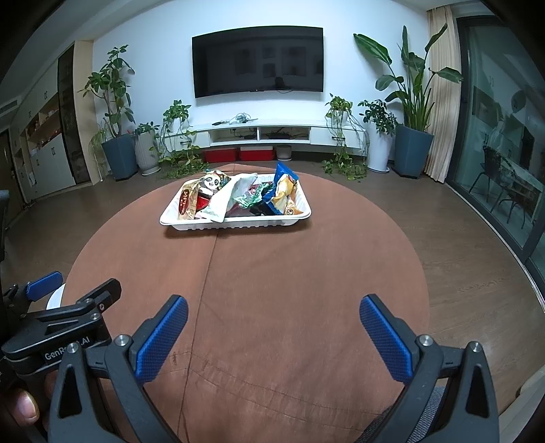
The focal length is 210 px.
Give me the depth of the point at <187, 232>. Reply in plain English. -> It's roughly 0.37 m from the lens.
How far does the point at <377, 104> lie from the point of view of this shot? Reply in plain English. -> Its depth is about 1.86 m.
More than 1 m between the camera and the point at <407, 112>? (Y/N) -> Y.
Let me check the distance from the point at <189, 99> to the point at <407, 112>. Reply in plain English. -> roughly 2.60 m
